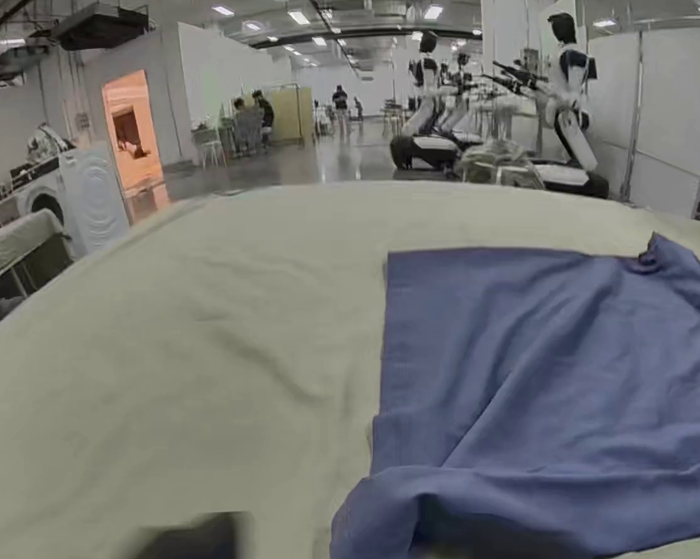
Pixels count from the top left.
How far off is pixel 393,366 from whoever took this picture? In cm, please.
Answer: 28.2 centimeters
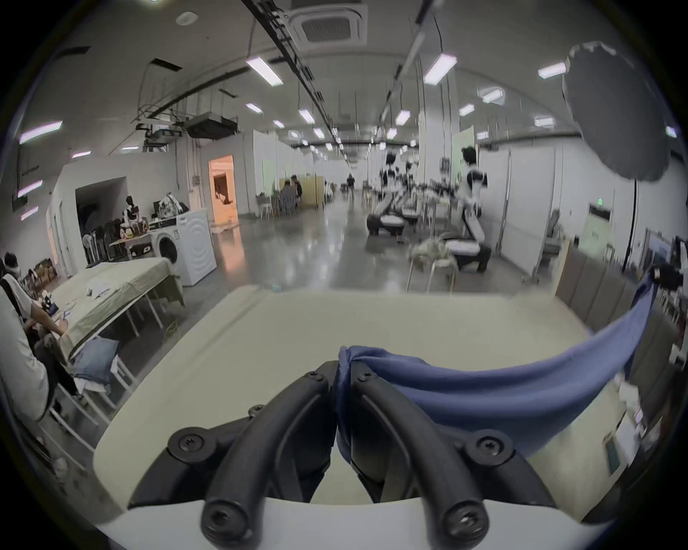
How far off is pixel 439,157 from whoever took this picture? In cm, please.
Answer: 481.0 centimeters
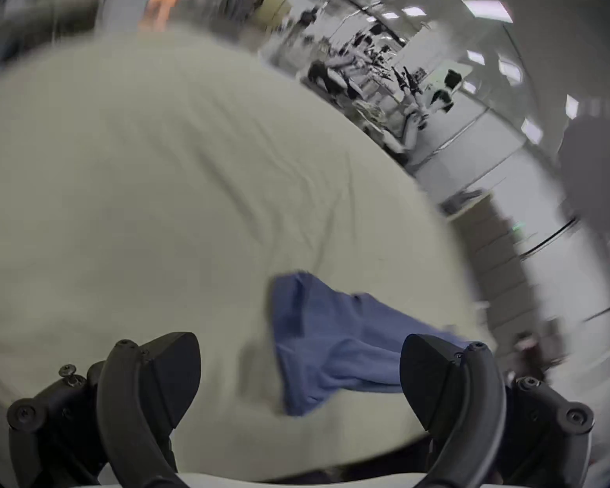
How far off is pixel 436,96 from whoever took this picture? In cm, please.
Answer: 192.2 centimeters
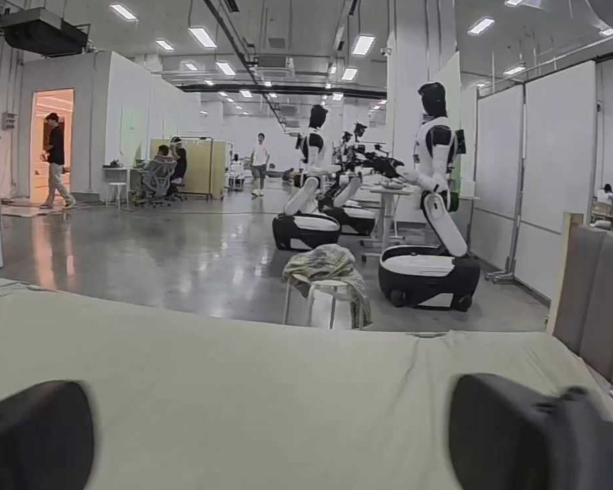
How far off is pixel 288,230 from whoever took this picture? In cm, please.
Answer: 400.6 centimeters
